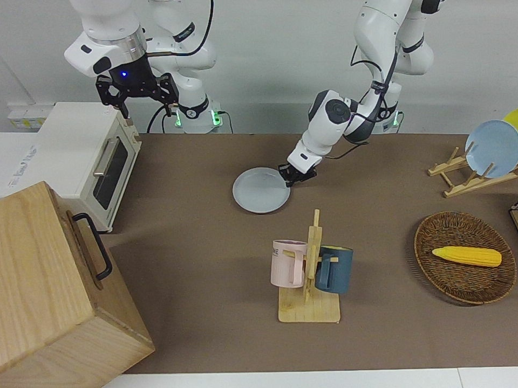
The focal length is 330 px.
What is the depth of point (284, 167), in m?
1.00
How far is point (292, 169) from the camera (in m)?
1.00
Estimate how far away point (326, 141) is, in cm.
85.0
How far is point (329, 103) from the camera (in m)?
0.81
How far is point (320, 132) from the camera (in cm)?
83.4
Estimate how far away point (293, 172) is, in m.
1.01
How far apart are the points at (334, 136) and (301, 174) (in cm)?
21.9
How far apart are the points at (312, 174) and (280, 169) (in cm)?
11.1
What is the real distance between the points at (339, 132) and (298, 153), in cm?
12.8
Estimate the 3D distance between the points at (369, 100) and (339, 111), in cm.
13.9
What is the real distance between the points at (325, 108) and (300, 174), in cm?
27.1
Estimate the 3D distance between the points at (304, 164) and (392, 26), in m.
0.40
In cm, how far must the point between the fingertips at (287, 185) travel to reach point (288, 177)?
5.5
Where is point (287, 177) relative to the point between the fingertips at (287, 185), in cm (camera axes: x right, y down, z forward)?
0.1, -2.2, -5.3
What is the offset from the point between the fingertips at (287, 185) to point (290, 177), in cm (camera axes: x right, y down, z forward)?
0.8, -2.2, -5.8
